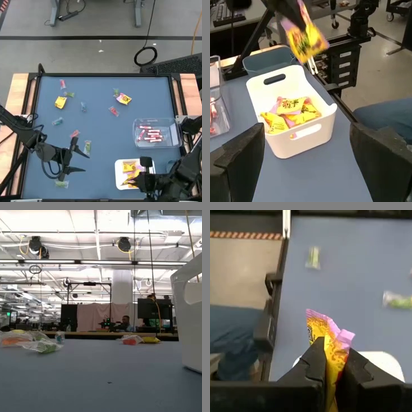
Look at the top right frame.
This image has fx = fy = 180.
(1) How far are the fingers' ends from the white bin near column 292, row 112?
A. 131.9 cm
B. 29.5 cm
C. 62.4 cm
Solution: B.
